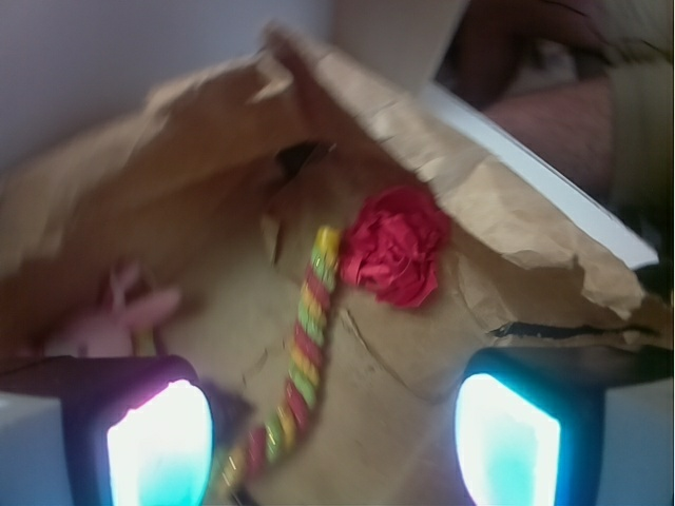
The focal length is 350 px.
- Checking: how far is pixel 633,152 from my camera right now? No need to be exact.
- About 0.43m.
- What's the z-distance of pixel 262,402 from the camera? No need to be exact.
- About 0.20m.
- Does pixel 386,489 fall at a range of less than 0.44m from the camera?
- Yep.
- Please estimate how far pixel 121,310 lies from pixel 386,489. No need to be exact.
- About 0.17m.
